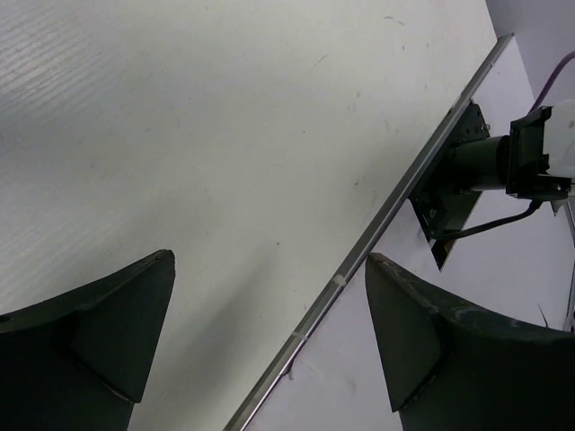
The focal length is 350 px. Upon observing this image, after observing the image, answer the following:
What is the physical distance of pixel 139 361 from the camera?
11.6 cm

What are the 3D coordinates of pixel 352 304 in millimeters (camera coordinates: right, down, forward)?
(70, 83, 341)

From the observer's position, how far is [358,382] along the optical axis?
0.35 m

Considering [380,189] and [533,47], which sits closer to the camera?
[380,189]

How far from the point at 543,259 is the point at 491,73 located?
1.244 ft

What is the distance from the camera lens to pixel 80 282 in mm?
204

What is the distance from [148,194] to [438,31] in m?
0.41

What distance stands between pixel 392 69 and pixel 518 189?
0.18m

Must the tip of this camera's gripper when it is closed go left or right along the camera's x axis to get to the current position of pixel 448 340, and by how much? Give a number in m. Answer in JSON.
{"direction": "right", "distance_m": 0.041}

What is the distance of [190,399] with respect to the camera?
246 mm

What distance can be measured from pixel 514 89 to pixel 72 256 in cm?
65.3

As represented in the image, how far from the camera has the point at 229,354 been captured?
26.4 cm

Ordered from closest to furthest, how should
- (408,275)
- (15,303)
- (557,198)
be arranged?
1. (408,275)
2. (15,303)
3. (557,198)

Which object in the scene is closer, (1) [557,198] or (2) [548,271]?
(1) [557,198]

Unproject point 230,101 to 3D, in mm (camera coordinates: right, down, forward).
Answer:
(-37, -87, 261)

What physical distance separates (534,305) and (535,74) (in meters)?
0.41

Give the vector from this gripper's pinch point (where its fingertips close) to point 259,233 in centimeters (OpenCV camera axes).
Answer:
(-1.2, -0.6, 12.9)

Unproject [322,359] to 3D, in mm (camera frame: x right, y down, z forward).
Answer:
(37, 127, 318)

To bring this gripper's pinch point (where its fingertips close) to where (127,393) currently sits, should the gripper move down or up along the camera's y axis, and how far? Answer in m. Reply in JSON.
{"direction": "down", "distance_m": 0.037}

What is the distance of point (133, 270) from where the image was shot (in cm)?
11.8

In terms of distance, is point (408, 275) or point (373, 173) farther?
point (373, 173)

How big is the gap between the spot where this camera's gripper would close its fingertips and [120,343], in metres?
0.07

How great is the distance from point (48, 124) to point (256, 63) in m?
0.15

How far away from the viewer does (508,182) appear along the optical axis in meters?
0.36

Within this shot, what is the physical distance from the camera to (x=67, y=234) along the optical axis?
0.20 meters

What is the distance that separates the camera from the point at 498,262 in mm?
543

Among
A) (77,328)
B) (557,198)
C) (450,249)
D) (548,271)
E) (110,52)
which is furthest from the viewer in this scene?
(548,271)
